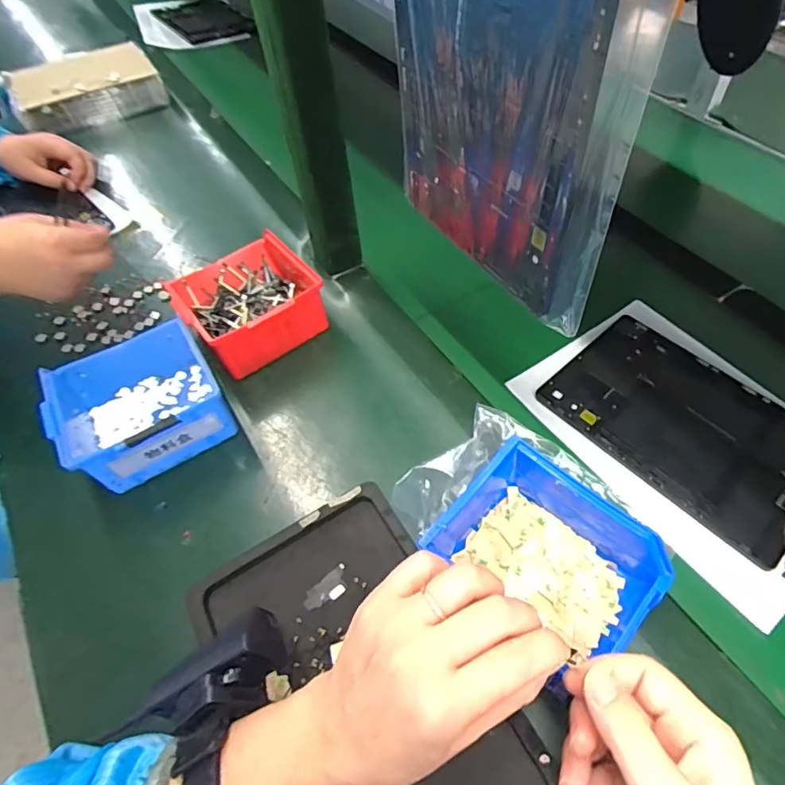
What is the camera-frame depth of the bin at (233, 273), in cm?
53.3
